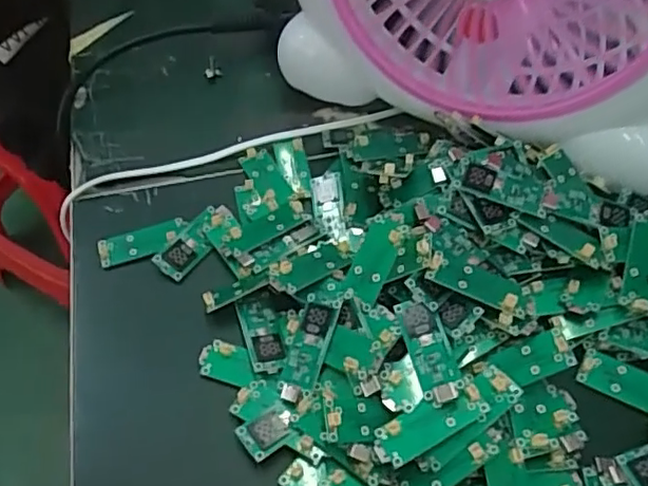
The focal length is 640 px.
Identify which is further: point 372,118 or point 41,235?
point 41,235

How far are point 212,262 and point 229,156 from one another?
0.077 metres

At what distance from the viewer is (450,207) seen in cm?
32.1

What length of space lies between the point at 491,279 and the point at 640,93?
120 mm

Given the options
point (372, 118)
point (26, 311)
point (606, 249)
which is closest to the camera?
point (606, 249)

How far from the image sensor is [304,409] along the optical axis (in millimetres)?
288

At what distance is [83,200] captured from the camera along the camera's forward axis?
1.243ft

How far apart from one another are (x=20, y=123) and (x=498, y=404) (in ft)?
2.197

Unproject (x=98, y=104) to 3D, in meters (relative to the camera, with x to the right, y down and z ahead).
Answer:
(-0.152, -0.093, 0.429)

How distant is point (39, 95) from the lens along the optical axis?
2.252 ft

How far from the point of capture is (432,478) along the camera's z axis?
27.0cm

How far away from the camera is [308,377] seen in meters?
0.294

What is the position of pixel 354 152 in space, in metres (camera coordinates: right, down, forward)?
(0.018, -0.054, 0.382)

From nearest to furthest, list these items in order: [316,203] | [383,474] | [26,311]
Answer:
[383,474]
[316,203]
[26,311]

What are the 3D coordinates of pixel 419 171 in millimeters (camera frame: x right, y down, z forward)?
(51, -38, 342)

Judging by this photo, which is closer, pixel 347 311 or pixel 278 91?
pixel 347 311

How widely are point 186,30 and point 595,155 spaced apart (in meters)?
0.281

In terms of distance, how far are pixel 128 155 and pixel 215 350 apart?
0.153 m

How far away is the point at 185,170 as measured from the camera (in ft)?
1.275

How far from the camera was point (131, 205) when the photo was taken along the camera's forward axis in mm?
378

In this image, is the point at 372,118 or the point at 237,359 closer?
the point at 237,359

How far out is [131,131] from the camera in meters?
0.409

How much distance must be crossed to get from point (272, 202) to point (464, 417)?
6.36 inches
